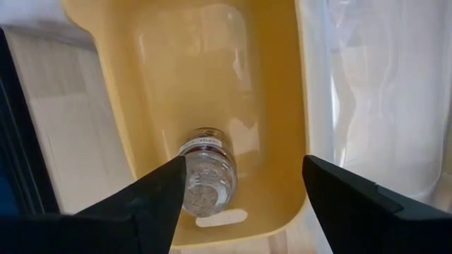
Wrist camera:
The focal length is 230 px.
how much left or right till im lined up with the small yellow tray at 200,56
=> left by 2.9 centimetres
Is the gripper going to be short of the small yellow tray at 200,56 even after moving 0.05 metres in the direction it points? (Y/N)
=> Y
